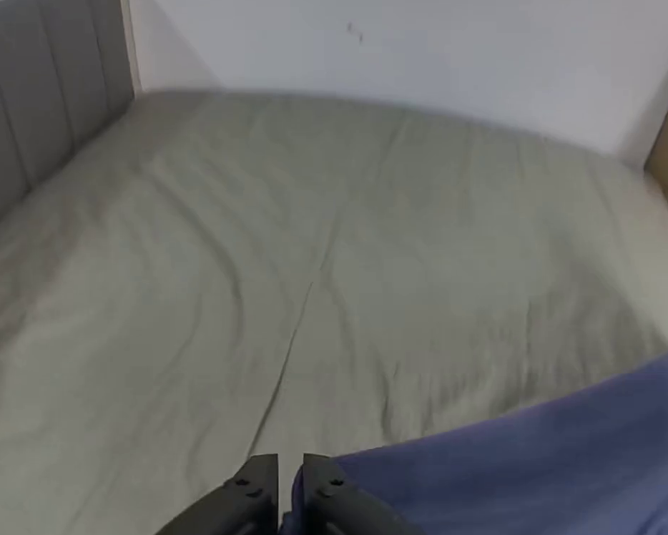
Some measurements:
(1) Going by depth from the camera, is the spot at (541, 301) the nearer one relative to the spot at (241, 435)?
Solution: No
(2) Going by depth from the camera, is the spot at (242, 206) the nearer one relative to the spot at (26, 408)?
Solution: No
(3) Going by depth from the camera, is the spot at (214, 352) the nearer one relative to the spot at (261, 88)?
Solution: Yes
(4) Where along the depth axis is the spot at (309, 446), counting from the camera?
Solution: About 348 millimeters
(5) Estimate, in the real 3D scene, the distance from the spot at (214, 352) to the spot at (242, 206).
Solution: About 265 millimeters
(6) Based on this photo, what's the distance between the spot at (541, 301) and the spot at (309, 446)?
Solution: About 372 millimeters
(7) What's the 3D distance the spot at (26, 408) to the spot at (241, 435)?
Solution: About 235 millimeters
